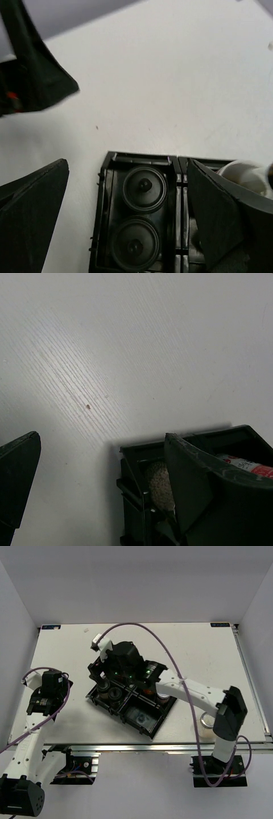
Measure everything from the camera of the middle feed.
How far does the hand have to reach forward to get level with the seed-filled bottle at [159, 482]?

About 3.1 centimetres, forward only.

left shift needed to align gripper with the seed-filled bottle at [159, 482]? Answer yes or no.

No.

